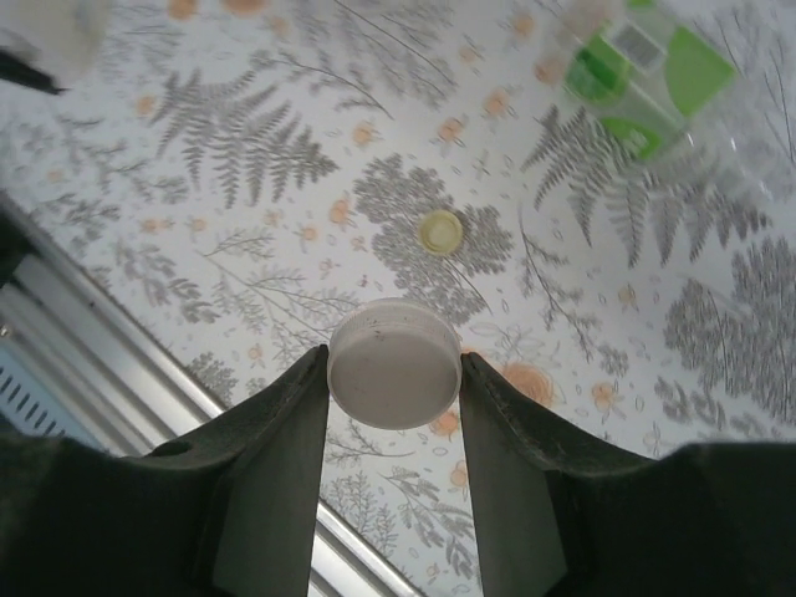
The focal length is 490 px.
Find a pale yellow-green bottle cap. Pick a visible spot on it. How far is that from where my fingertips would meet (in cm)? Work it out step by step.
Where the fingertips would meet: pixel (394, 359), depth ≈ 14.9 cm
Pale yellow-green bottle cap: pixel (440, 233), depth ≈ 33.9 cm
Forward = object depth − fingertip depth = 33.9 − 14.9 = 19.0 cm
Right of the fingertips ≈ 3.0 cm
Down from the fingertips ≈ -6.3 cm
Total distance = √(forward² + right² + down²) = √(19.0² + 3.0² + (-6.3)²) = 20.2 cm
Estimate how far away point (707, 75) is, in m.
0.262
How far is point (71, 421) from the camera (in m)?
0.384
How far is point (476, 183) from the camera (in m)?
0.338
